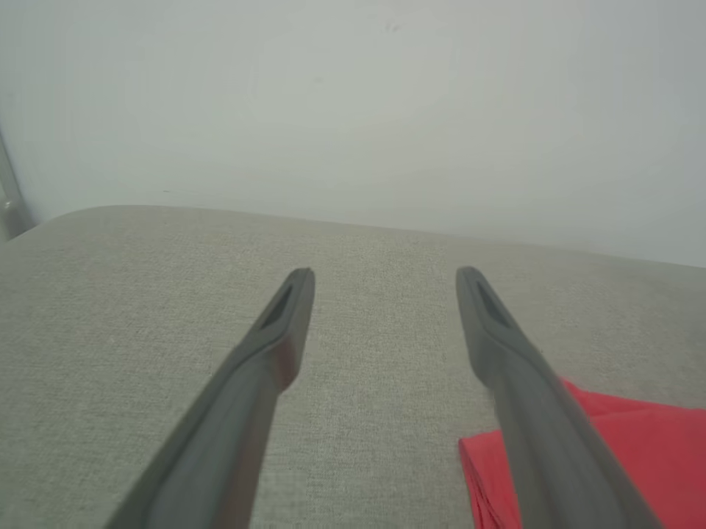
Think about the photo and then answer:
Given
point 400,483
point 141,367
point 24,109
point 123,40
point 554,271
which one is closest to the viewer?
point 400,483

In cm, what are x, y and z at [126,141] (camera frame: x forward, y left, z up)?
(66.1, 39.1, 21.5)

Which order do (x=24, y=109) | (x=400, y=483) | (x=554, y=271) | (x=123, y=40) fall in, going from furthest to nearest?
1. (x=24, y=109)
2. (x=123, y=40)
3. (x=554, y=271)
4. (x=400, y=483)

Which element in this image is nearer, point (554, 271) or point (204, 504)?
point (204, 504)

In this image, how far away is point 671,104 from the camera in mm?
551

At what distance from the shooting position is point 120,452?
8.35 inches

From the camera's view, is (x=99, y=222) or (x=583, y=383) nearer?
(x=583, y=383)

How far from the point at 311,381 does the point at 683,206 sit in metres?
0.831

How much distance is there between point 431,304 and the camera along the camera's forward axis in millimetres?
337

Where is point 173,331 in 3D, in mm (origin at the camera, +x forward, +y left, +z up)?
(289, 133, -50)

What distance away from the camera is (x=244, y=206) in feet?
2.329

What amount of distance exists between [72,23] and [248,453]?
758 mm

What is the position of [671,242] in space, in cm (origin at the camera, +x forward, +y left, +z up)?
(68.8, -68.5, 4.6)

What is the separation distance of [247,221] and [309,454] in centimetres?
32.3

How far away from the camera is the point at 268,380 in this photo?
0.253 ft

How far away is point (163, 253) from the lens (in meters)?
0.384

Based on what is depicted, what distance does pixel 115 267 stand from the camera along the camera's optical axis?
1.172 ft

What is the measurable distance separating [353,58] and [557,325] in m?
0.492

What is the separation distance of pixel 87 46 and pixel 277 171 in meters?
0.337

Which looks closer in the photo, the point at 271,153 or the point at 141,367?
the point at 141,367

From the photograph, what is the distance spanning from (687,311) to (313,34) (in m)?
0.629

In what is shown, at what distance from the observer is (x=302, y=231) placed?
0.452 meters

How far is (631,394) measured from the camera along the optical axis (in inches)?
10.15
